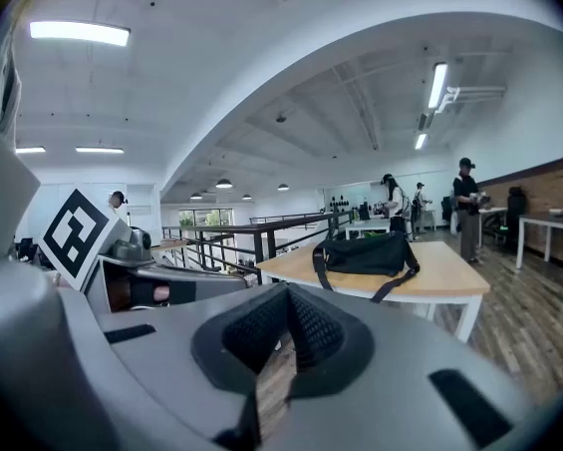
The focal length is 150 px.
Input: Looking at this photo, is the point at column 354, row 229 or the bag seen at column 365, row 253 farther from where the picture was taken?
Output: The point at column 354, row 229
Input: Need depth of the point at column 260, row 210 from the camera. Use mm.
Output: 6512 mm
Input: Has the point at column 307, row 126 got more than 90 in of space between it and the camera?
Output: Yes
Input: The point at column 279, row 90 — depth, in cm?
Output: 100.8 cm
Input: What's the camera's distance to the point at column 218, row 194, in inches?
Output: 249.9 in
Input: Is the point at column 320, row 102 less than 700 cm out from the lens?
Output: Yes
